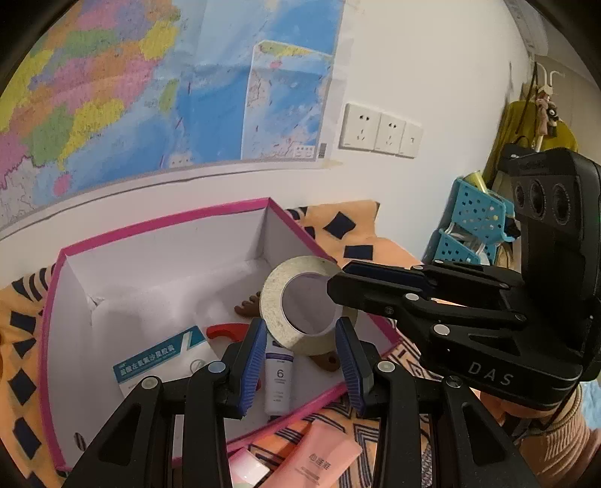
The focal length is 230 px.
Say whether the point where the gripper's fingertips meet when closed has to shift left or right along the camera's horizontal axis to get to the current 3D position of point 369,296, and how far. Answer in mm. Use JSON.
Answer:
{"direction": "right", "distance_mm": 34}

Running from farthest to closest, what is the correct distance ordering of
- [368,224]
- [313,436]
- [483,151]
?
1. [483,151]
2. [368,224]
3. [313,436]

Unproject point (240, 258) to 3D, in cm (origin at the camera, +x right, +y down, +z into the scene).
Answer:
(-9.1, -1.0, 34.2)

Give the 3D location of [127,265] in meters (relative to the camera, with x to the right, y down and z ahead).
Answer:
(-0.221, 0.002, 0.234)

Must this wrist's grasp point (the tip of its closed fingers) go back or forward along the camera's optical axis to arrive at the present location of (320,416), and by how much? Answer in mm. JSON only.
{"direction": "forward", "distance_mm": 69}

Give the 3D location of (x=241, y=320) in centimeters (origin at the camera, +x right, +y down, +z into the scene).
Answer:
(-7.4, 6.9, 27.4)

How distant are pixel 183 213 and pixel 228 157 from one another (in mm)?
111

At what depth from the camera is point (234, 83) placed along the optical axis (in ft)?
0.74

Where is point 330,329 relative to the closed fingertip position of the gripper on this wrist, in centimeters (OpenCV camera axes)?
(1.8, 0.4, 0.3)

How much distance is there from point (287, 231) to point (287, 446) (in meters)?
0.24

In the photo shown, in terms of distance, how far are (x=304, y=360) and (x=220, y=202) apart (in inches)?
10.07

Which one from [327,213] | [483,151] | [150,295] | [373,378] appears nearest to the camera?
[373,378]

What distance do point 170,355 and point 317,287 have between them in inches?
7.01

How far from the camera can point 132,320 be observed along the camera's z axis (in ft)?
0.77

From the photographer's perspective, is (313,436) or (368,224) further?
(368,224)

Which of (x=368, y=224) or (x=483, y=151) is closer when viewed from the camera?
(x=368, y=224)

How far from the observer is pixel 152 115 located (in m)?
0.20

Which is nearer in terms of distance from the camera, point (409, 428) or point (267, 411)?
point (409, 428)

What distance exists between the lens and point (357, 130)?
1.179 feet

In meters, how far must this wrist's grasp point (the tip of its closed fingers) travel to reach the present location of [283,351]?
0.12

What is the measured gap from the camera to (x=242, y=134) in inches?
11.08

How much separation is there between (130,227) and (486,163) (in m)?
1.27

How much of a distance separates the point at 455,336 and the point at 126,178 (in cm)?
36.0

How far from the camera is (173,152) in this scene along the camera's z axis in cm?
24.6

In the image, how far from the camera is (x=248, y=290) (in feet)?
1.02

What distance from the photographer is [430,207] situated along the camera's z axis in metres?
0.67

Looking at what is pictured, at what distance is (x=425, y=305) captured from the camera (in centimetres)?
9.3
